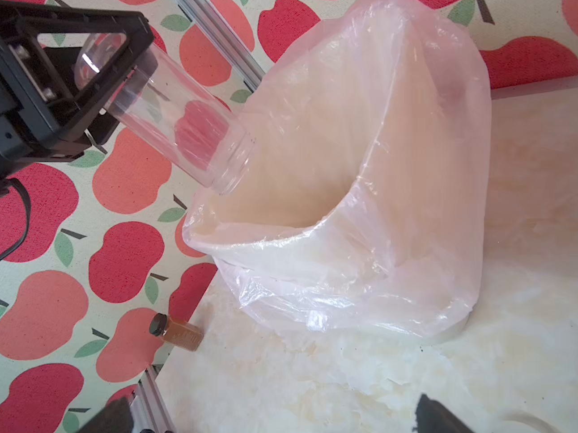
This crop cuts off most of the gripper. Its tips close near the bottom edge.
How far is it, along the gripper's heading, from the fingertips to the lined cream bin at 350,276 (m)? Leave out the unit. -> 0.102
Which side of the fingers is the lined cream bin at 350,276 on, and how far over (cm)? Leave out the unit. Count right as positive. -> +4.9
